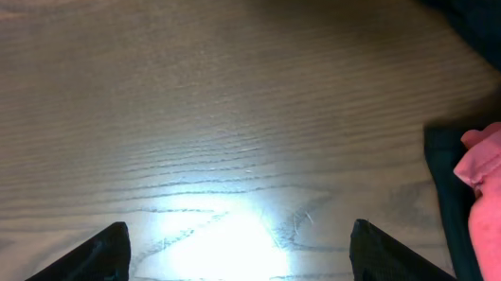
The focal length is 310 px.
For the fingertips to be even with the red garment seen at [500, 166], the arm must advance 101 millimetres.
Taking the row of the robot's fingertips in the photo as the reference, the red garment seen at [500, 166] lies above it.
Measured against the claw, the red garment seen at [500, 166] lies right.
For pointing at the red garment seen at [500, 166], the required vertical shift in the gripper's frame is down.
